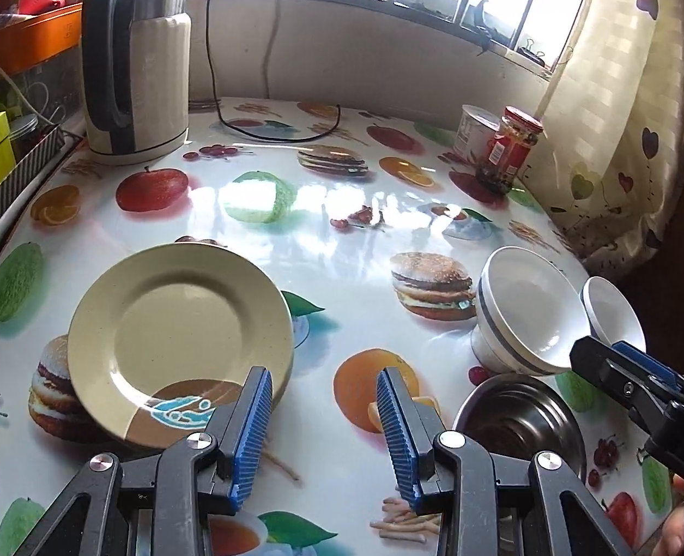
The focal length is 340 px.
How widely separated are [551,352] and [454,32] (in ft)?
1.959

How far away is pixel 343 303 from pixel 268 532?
0.182 m

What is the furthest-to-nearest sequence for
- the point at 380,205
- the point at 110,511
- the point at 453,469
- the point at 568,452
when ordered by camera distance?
the point at 380,205, the point at 568,452, the point at 453,469, the point at 110,511

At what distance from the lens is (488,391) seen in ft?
0.665

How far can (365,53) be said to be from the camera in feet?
1.707

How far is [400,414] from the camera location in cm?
8.8

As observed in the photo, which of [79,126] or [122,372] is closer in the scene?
[122,372]

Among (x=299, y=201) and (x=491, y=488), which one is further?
(x=299, y=201)

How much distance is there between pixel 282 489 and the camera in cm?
17.0

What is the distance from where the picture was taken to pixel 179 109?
344 mm

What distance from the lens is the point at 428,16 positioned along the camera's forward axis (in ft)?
1.546

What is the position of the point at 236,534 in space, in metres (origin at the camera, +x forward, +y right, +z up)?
(0.144, -0.059, -0.148)

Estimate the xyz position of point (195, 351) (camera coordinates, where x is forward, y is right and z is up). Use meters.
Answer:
(0.192, -0.091, -0.046)

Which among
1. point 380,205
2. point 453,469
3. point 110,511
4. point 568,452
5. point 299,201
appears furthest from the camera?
point 380,205

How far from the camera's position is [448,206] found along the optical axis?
417 mm

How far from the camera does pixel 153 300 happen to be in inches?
8.08

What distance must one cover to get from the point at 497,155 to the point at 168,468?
53.0 centimetres

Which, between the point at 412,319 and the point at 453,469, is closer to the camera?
the point at 453,469

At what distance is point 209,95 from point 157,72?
0.831ft

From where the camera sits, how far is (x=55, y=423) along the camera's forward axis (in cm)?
14.7

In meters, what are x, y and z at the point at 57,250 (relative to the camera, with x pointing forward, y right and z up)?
(0.231, -0.266, 0.030)

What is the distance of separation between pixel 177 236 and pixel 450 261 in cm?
27.2

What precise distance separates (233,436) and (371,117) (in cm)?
60.7
